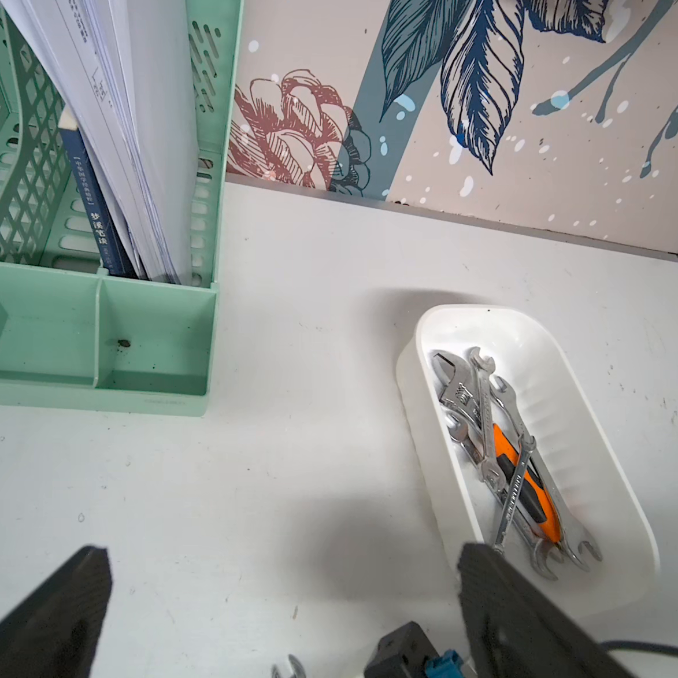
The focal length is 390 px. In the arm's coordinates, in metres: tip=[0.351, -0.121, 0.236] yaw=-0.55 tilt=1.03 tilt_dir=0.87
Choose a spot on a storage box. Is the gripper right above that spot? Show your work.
Storage box: pixel (580, 421)
Where the gripper would land: (210, 581)
Error right in the picture ~ 0.325 m
Error up in the picture ~ 0.120 m
Picture right, in the arm's axes = (cos(yaw), sin(yaw)) = (cos(-0.55), sin(-0.55)) = (0.853, -0.523)
Picture up, in the arm's axes = (-sin(yaw), cos(yaw)) = (0.523, 0.853)
Move = error right * picture right + error up * picture up = 0.325 * (0.853, -0.523) + 0.120 * (0.523, 0.853) = (0.340, -0.068) m
New position = tip + move = (0.351, -0.121) + (0.340, -0.068) = (0.691, -0.189) m
Length of the move = sqrt(0.340**2 + (-0.068)**2) = 0.347 m
Lined up (within 0.02 m)? 0.347 >= 0.02, so no
